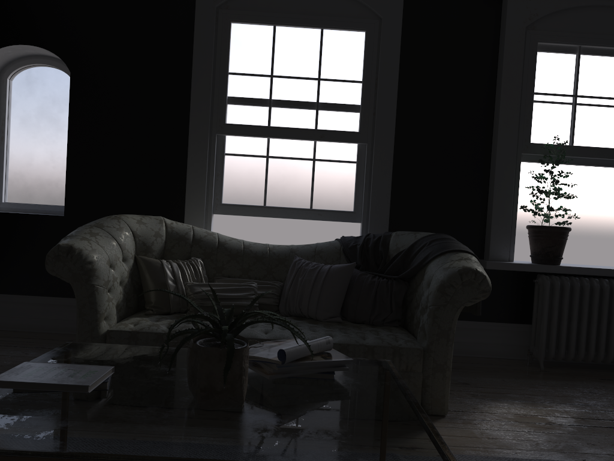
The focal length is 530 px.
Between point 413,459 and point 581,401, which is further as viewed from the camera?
point 581,401

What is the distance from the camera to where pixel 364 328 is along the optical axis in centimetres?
369

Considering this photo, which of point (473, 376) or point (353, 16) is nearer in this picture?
point (473, 376)

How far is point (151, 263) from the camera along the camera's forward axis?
387cm

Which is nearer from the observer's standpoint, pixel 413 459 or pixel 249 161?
pixel 413 459

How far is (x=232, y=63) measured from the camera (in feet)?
15.7

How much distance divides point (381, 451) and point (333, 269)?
8.36ft

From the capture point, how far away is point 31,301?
4.90m

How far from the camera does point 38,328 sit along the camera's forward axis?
489cm

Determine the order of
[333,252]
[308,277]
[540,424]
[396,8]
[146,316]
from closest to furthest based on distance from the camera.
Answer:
1. [540,424]
2. [146,316]
3. [308,277]
4. [333,252]
5. [396,8]

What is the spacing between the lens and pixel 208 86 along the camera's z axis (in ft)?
15.5

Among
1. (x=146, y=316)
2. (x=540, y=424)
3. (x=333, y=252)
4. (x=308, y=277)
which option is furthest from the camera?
(x=333, y=252)

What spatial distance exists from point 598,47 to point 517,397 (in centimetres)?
325

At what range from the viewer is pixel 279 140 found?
4.87m

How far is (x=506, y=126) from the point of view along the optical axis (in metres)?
4.79

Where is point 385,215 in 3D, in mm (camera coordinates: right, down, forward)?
(712, -229, 4801)

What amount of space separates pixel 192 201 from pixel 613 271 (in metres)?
3.79

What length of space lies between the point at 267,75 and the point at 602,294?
3536mm

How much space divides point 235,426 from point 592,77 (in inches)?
189

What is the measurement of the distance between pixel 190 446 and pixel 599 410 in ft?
10.8

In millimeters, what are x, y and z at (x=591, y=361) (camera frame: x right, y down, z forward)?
(2545, 1072, 4756)

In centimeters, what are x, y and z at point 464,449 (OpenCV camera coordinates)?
(84, 111, 284)

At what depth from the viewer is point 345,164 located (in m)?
4.89
